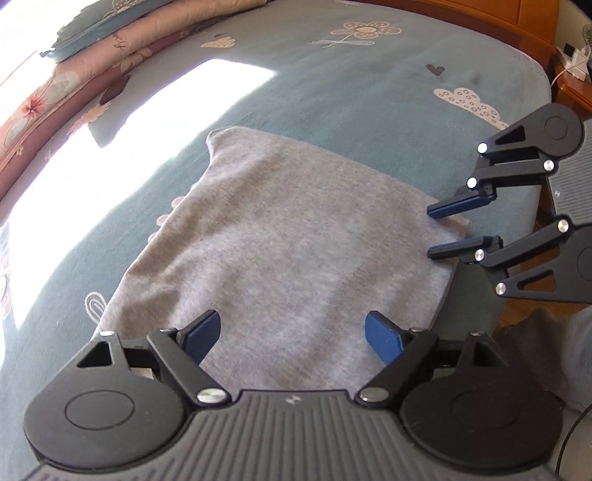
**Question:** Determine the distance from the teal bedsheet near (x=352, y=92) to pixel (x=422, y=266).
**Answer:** 10.8 inches

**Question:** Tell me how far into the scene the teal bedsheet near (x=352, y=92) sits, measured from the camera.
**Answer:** 13.2 inches

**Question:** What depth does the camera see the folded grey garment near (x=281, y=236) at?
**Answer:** 8.6 inches

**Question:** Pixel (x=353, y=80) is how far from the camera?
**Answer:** 13.9 inches

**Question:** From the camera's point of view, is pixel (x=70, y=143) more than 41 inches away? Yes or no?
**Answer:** No

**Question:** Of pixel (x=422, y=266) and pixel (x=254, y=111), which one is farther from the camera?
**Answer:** Pixel (x=254, y=111)

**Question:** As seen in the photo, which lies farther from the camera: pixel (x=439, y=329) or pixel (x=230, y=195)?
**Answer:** Pixel (x=230, y=195)

